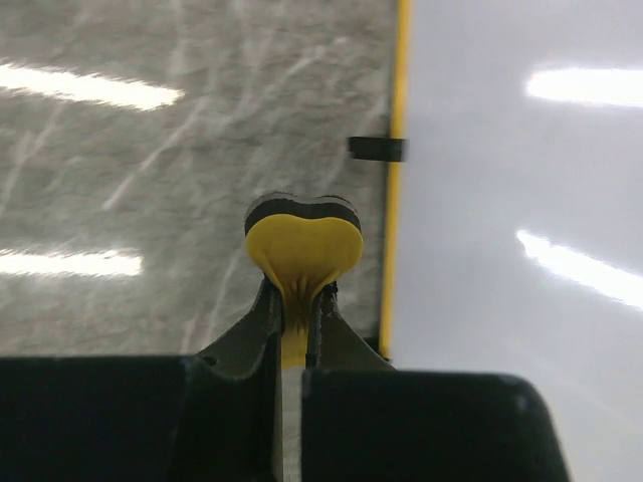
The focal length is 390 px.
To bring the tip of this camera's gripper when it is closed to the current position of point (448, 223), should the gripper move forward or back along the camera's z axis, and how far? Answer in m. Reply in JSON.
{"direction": "forward", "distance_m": 0.086}

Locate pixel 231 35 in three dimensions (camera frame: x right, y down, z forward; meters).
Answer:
(-0.048, -0.113, 0.212)

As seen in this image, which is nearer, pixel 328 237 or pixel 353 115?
pixel 328 237

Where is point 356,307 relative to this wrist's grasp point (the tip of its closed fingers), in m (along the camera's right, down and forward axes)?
(0.032, 0.029, 0.138)

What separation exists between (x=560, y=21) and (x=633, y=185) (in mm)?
90

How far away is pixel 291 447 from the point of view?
0.063 metres

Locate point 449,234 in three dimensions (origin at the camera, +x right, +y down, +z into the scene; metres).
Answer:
(0.078, -0.005, 0.237)

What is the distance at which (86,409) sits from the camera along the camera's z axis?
30mm

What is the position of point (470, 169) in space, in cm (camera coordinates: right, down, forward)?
(8.6, -4.2, 22.3)

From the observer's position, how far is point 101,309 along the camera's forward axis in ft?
0.763

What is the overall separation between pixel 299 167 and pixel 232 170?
0.135 ft

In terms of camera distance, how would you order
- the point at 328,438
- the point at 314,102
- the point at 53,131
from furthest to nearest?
the point at 314,102, the point at 53,131, the point at 328,438

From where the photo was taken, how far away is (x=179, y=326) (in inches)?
9.84

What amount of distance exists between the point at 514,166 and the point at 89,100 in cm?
22.8

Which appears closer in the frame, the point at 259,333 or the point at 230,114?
the point at 259,333

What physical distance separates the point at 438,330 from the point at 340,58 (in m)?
0.181

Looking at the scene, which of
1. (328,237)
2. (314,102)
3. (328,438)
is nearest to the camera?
(328,438)

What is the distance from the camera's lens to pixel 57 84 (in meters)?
0.195

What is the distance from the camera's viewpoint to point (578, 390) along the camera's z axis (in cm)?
23.6

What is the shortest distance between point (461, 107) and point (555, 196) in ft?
0.229

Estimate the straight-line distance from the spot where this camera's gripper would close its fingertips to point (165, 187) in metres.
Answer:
0.122

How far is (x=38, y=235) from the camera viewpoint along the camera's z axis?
0.692 feet

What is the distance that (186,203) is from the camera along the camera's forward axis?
0.230 metres

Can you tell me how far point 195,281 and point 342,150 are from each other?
0.124 m

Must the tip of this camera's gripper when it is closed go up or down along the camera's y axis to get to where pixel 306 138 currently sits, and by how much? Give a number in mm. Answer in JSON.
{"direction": "up", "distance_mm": 82}

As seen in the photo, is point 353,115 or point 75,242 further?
point 353,115

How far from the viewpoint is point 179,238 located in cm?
23.5
